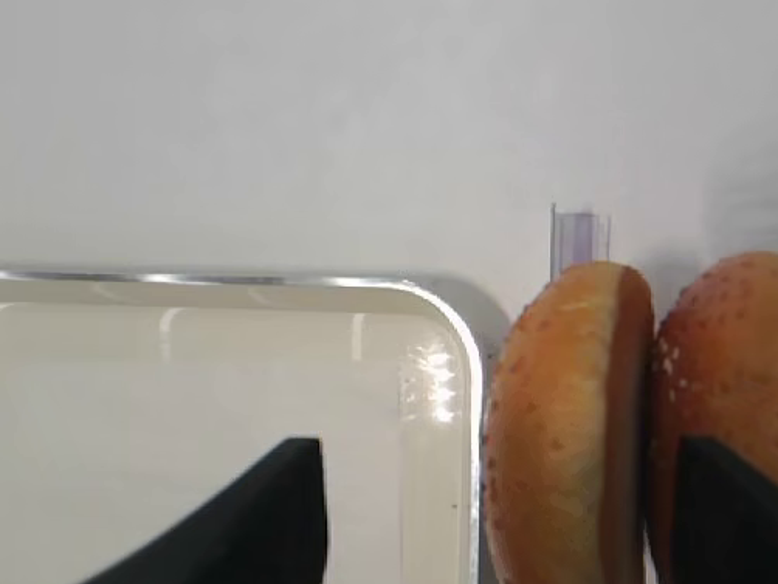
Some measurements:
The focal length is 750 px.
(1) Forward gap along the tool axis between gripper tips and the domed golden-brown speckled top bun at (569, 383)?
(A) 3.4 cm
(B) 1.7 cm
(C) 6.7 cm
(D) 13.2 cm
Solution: (B)
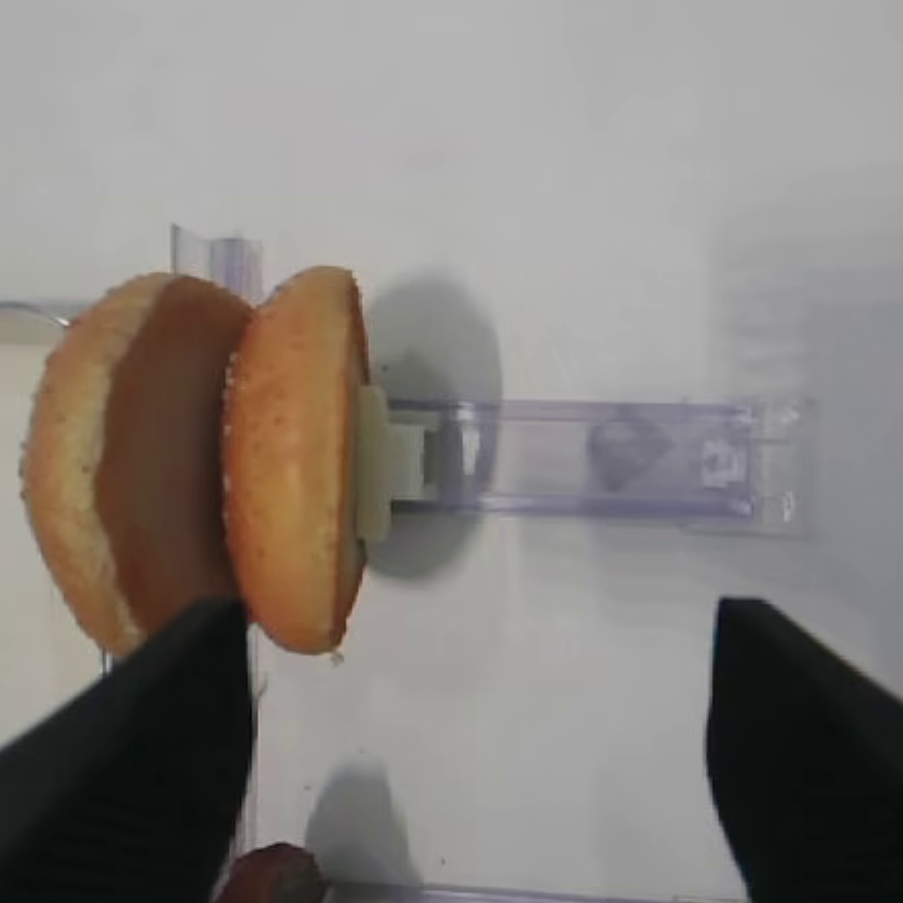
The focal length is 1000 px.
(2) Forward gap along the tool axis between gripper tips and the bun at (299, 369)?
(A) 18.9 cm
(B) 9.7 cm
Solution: (B)
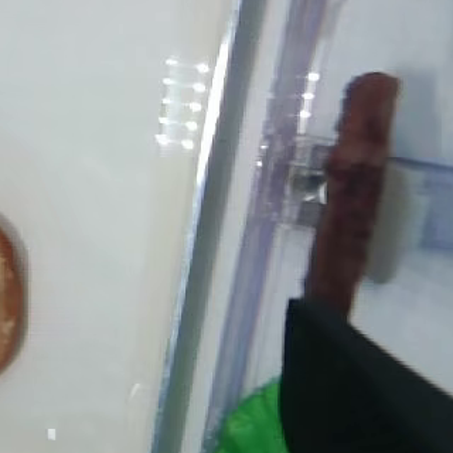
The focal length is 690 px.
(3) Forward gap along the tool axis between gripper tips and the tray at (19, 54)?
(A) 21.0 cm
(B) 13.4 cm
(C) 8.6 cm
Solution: (A)
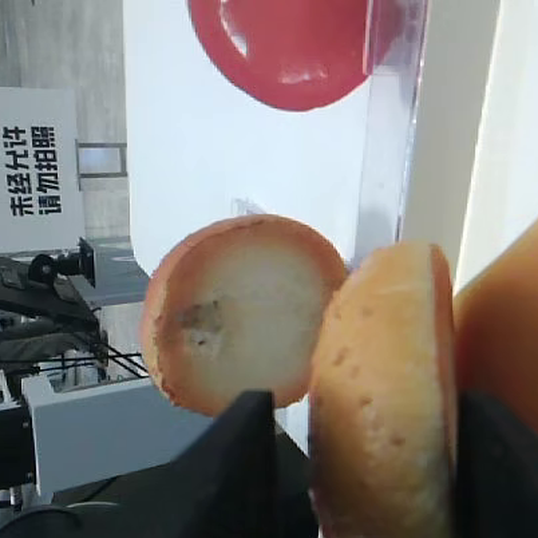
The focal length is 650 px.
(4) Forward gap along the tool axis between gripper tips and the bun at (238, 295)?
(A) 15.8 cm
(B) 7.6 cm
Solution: (A)
